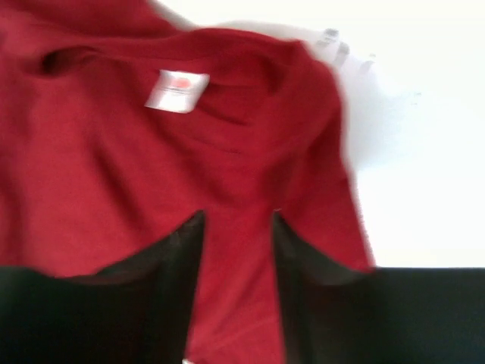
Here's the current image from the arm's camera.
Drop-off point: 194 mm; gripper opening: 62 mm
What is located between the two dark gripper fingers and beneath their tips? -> Red fabric lies beneath the tips of the gripper fingers and is visible between them.
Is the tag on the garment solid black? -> No, the tag is white with a small reddish mark on it.
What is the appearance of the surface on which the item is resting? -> The item is resting on a plain, white surface.
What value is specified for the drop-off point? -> 194 mm
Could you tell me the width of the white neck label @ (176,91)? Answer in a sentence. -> I'd estimate 0.025 metres.
